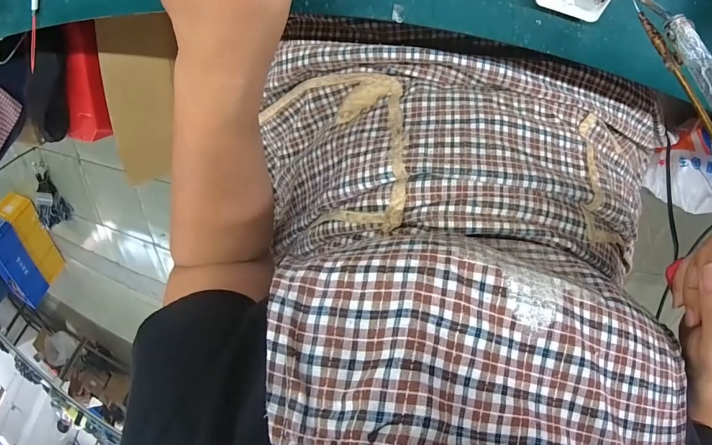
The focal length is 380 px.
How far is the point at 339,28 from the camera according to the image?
11.39 inches

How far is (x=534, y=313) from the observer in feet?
0.50

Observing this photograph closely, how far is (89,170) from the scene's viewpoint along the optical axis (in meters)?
1.57

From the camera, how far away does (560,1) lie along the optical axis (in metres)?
0.15

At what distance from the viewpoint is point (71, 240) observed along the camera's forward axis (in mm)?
2115

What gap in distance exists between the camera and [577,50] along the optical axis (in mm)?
176

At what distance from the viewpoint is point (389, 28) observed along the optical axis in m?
0.28
